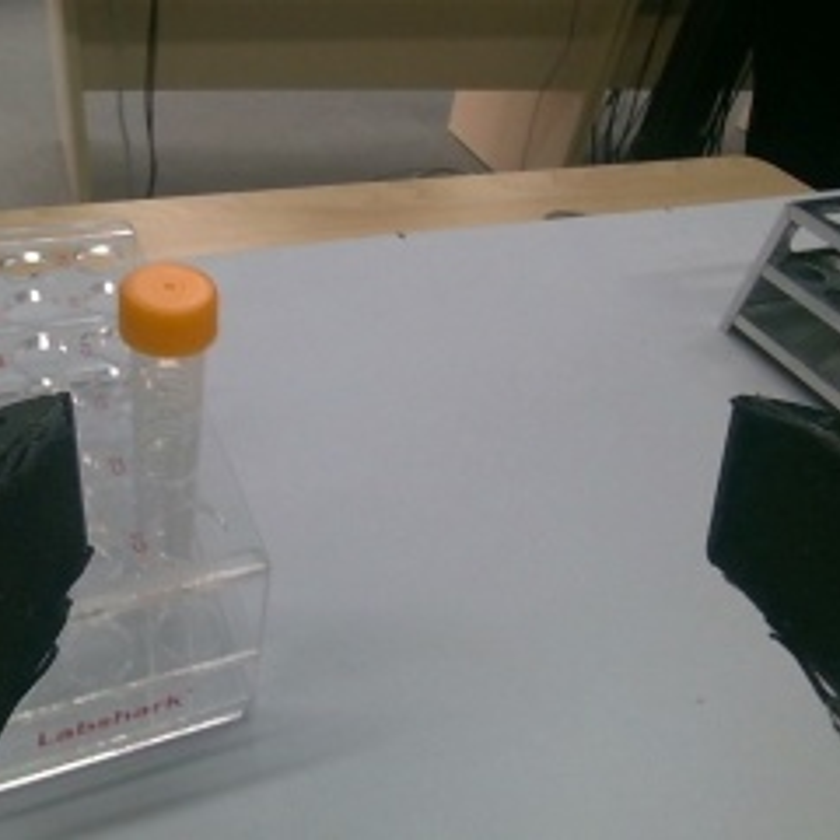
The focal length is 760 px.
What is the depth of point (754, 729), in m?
0.23
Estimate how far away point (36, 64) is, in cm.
233.1
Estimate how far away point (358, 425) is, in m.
0.31
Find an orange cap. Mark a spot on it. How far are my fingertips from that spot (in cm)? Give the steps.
Where the fingertips would meet: at (382, 470), depth ≈ 11.4 cm
Orange cap: at (166, 292), depth ≈ 15.8 cm
Ahead = object depth − fingertip depth = 15.8 − 11.4 = 4.4 cm
Right of the fingertips ≈ -4.1 cm
Down from the fingertips ≈ -3.4 cm
Distance = √(ahead² + right² + down²) = √(4.4² + (-4.1)² + (-3.4)²) = 6.9 cm
